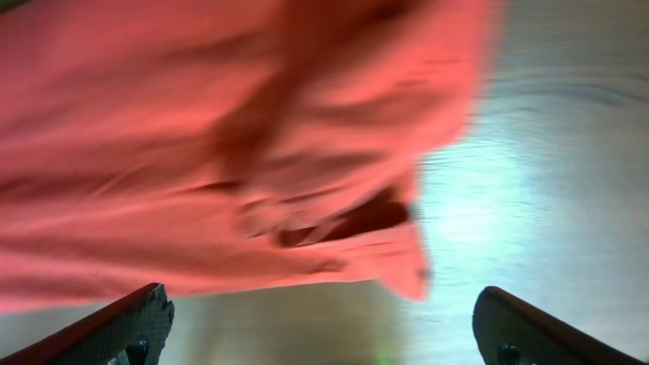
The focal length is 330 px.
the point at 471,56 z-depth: 17.2 centimeters.
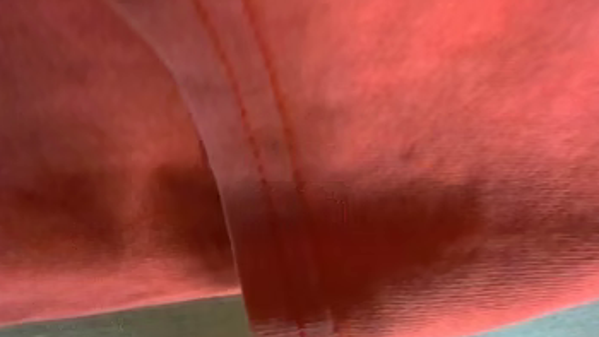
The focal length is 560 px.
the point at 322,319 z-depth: 9.5 centimeters.
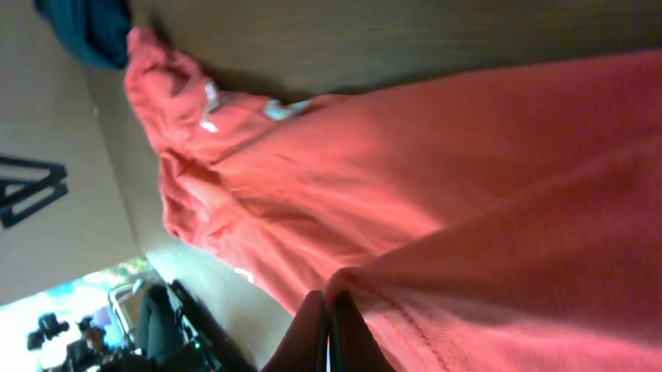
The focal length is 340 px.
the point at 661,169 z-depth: 9.7 centimeters.
